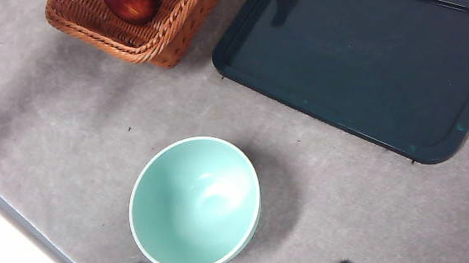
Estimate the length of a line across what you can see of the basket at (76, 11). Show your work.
Physical size ≈ 16.6 cm
Edge pixels: (54, 27), (199, 27)
Apparent size = 199 − 54 = 145 px
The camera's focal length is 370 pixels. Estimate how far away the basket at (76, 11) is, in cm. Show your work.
Depth = focal length × physical size / apparent size = 370 × 16.6 / 145 = 42.4 cm
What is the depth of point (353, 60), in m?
0.37
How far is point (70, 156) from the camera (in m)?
0.44
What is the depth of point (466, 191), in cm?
30.6
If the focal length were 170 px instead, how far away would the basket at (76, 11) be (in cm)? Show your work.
Depth = focal length × physical size / apparent size = 170 × 16.6 / 145 = 19.5 cm
